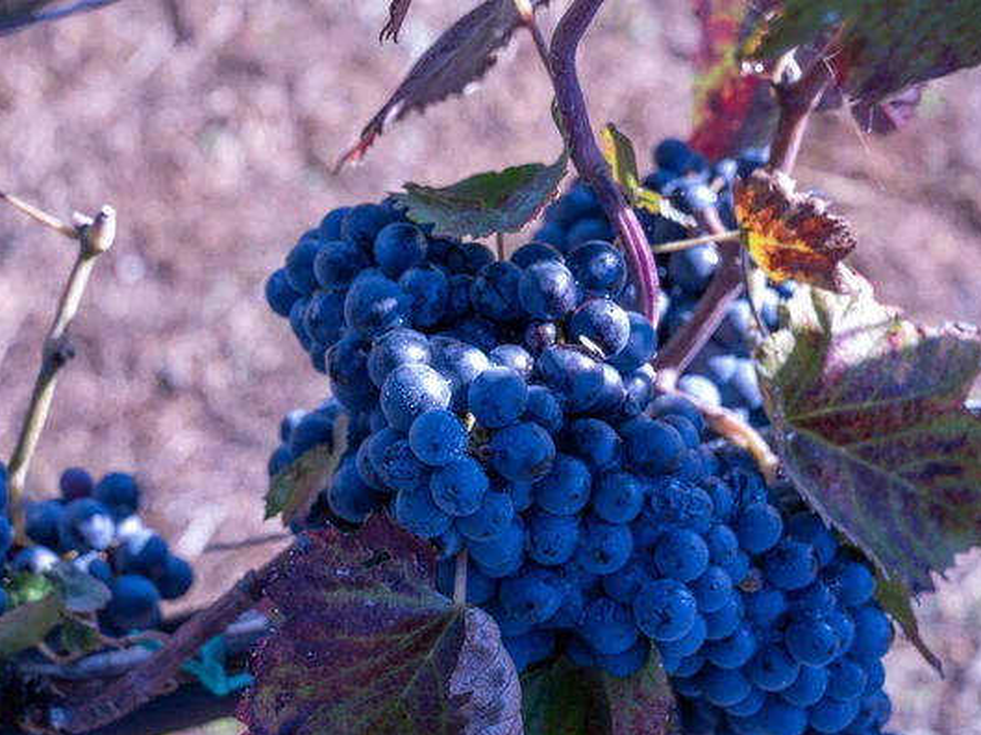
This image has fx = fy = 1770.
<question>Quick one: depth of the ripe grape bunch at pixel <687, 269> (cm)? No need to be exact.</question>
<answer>I'd say 46 cm.</answer>
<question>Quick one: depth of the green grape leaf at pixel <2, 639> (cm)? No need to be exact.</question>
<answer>I'd say 44 cm.</answer>
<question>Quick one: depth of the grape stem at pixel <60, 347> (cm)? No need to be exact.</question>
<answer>I'd say 48 cm.</answer>
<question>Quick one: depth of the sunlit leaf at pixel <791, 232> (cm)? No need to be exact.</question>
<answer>I'd say 42 cm.</answer>
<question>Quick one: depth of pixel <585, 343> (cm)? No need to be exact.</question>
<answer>I'd say 38 cm.</answer>
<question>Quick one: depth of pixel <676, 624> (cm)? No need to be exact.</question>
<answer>I'd say 38 cm.</answer>
